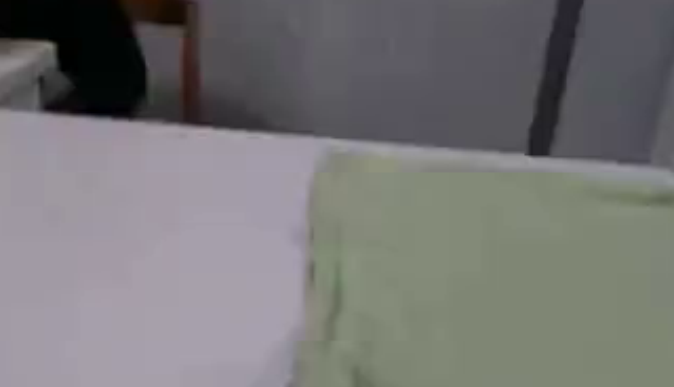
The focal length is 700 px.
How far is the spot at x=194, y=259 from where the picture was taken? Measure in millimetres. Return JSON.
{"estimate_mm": 428}
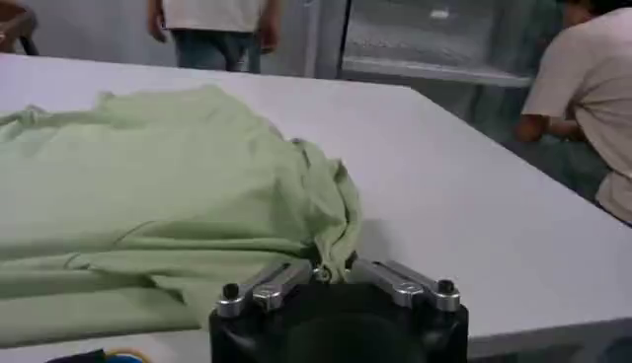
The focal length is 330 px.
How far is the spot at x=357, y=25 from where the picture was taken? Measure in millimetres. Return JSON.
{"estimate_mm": 1483}
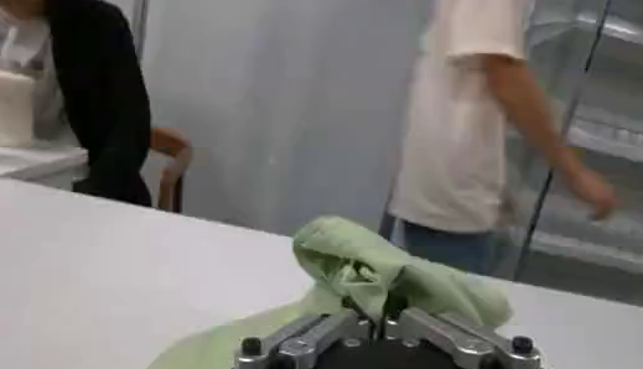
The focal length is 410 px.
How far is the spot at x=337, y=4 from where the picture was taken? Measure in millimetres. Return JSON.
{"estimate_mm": 1821}
